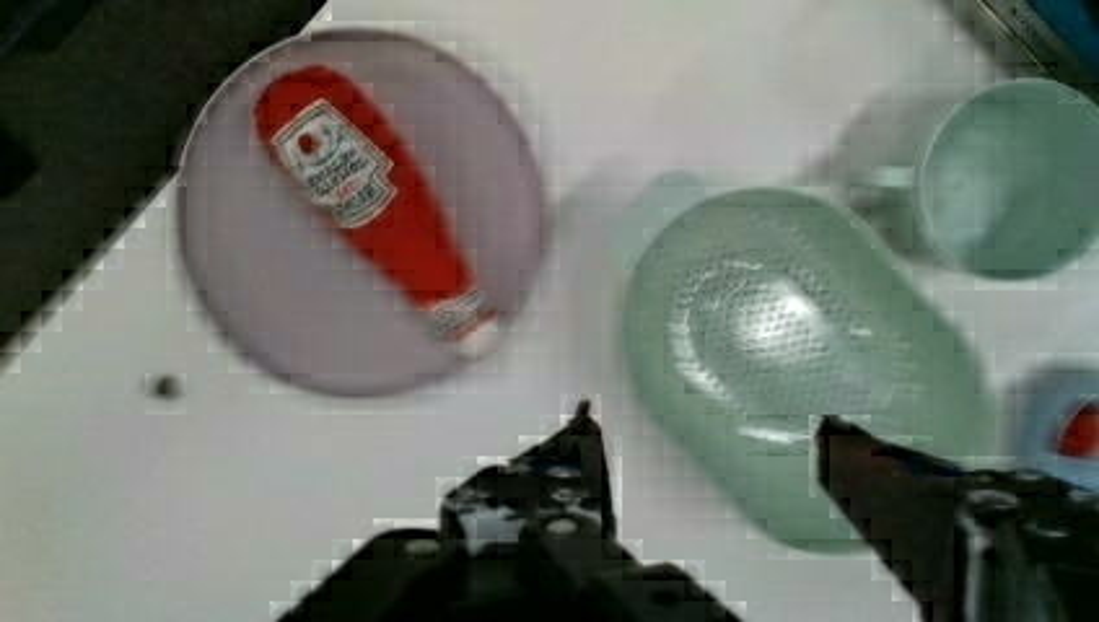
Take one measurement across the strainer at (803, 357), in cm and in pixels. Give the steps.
Real size ≈ 17.9 cm
Edge pixels: (690, 452), (901, 276)
Size in pixels = √((901 - 690)² + (452 - 276)²) = 275 px
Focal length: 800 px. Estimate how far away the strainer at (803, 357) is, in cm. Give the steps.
Distance = focal length × real size / size in pixels = 800 × 17.9 / 275 = 52.1 cm
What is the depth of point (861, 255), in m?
0.522
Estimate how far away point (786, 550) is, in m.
0.562
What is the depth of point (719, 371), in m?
0.542
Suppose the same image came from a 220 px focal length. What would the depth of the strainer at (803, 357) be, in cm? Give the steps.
Distance = focal length × real size / size in pixels = 220 × 17.9 / 275 = 14.3 cm
